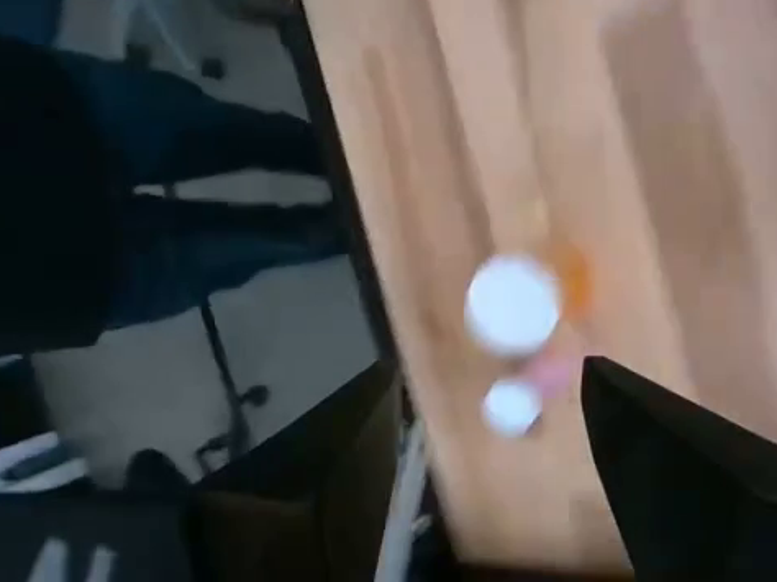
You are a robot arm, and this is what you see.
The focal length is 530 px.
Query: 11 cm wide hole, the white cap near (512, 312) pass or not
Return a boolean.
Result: true
